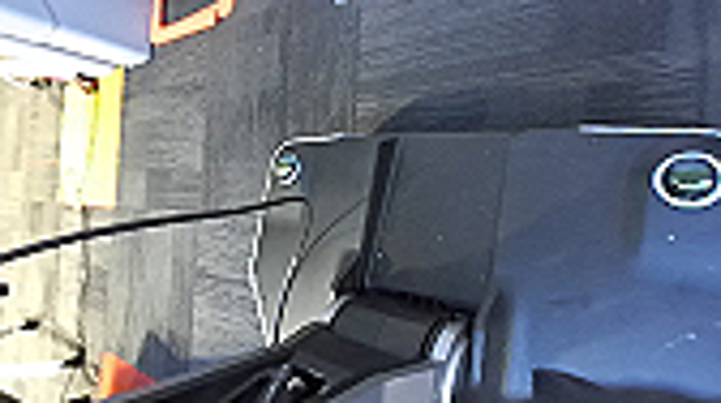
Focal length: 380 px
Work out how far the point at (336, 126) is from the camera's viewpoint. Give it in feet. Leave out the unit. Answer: 3.1
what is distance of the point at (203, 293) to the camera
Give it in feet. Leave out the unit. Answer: 4.0
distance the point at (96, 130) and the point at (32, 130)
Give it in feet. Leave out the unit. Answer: 2.6
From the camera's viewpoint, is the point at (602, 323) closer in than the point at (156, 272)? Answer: Yes
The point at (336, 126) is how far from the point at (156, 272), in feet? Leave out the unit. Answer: 3.0
